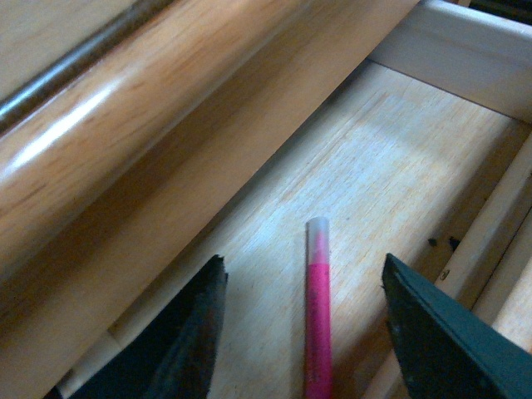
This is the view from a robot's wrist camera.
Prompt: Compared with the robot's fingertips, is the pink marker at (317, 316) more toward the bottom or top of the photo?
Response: bottom

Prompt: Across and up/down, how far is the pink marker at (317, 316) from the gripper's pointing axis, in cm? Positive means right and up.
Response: (2.4, -10.5)

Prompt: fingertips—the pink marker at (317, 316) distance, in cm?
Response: 13.0

